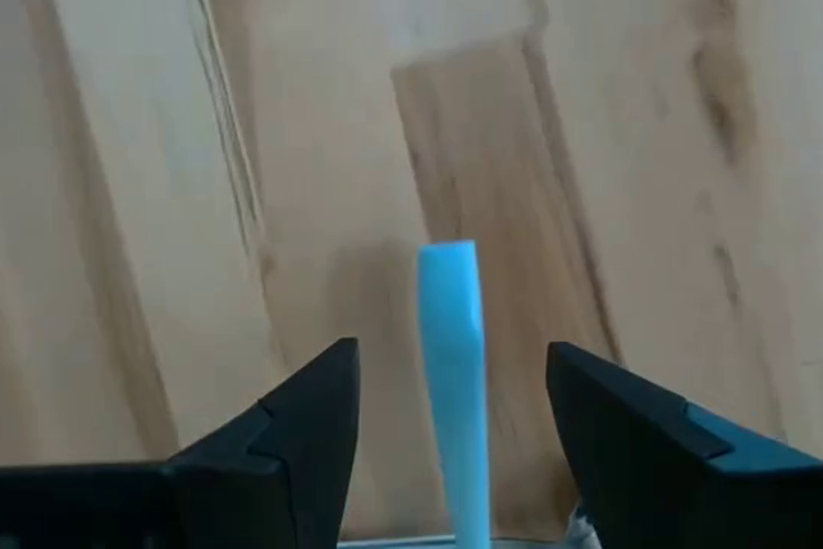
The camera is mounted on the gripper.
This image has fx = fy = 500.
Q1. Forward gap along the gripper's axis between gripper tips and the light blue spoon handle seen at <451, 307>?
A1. 0.4 inches from the fingertips.

